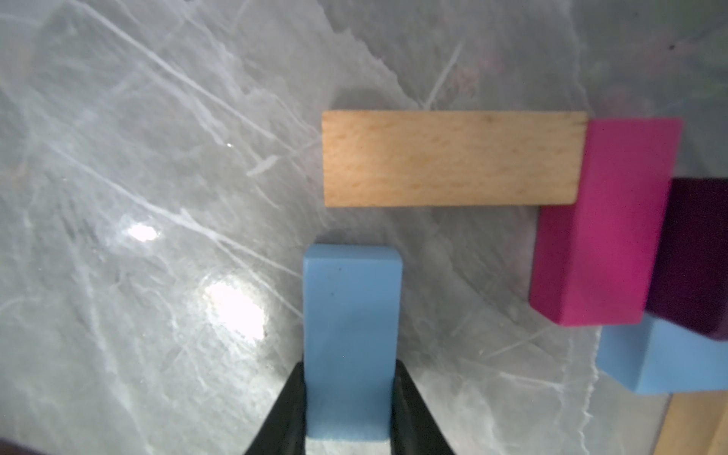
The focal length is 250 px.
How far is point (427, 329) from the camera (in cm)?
9.7
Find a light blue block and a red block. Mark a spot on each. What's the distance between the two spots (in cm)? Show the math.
Light blue block: at (339, 376), depth ≈ 7.5 cm
Red block: at (597, 237), depth ≈ 7.8 cm
Difference across the image ≈ 8.8 cm
Depth difference = 7.8 - 7.5 = 0.3 cm
Straight-line distance = √(difference across the image² + depth difference²) = √(8.8² + 0.3²) = 8.8 cm
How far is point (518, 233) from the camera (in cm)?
9.2
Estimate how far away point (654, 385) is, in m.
0.089
